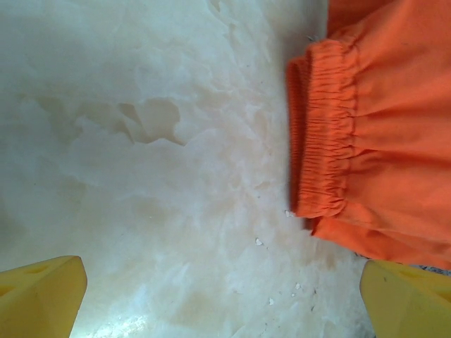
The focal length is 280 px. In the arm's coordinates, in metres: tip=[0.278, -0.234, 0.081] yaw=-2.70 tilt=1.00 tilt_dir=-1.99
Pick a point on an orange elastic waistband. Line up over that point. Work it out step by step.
Orange elastic waistband: at (324, 134)
Going straight down, the gripper lands at: (119, 251)
Gap right in the image ≈ 0.170 m
Gap up in the image ≈ 0.088 m
Image right, in the arm's axes = (cos(yaw), sin(yaw)) = (cos(-2.70), sin(-2.70)) = (-0.904, -0.427)
Image up, in the arm's axes = (-sin(yaw), cos(yaw)) = (0.427, -0.904)
Move = gap right · image right + gap up · image up = 0.170 · (-0.904, -0.427) + 0.088 · (0.427, -0.904) = (-0.116, -0.152) m
Goal = tip + move = (0.278, -0.234) + (-0.116, -0.152) = (0.162, -0.386) m
Distance to move = √((-0.116)² + (-0.152)²) = 0.191 m
Lined up to begin with (within 0.02 m)? 0.191 ≥ 0.02, so no
